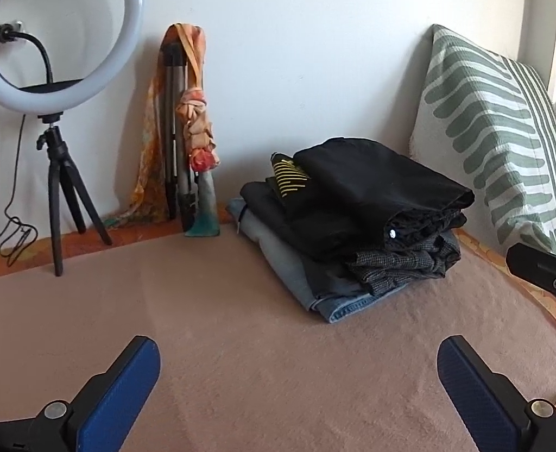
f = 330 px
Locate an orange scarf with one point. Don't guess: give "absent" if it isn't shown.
(191, 120)
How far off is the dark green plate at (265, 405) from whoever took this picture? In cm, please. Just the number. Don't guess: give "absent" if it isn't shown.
absent
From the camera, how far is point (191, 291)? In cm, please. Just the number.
41.1
